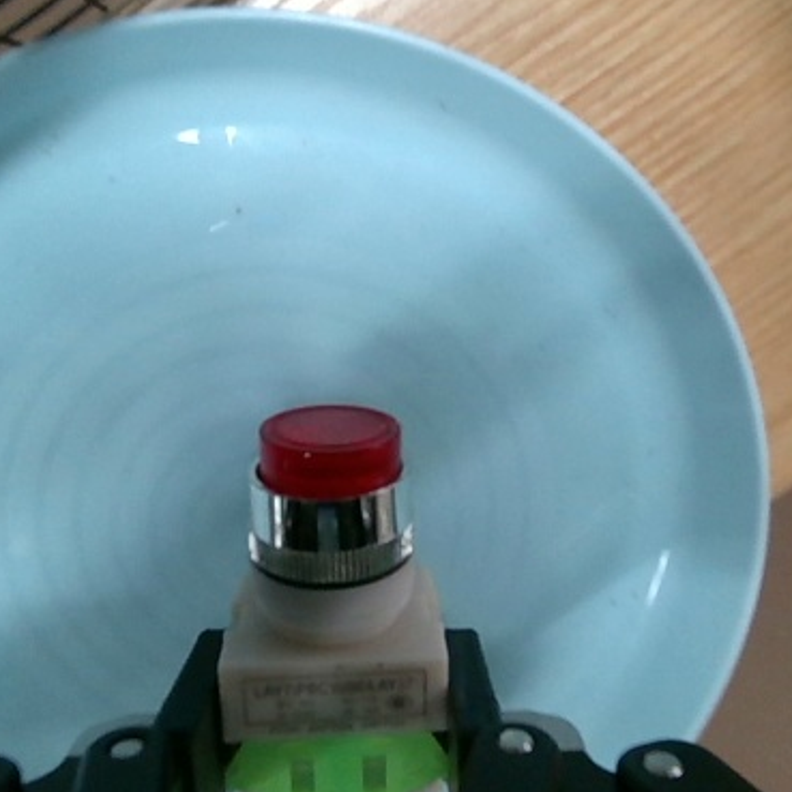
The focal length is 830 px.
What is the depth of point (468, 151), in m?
0.145
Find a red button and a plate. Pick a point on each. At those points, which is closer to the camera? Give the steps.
Red button: pixel (327, 453), depth ≈ 12.2 cm
Plate: pixel (3, 361), depth ≈ 14.7 cm
Compare the depths: 12.2 < 14.7
Closer to the camera: red button
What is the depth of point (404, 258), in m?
0.152
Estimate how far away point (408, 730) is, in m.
0.128
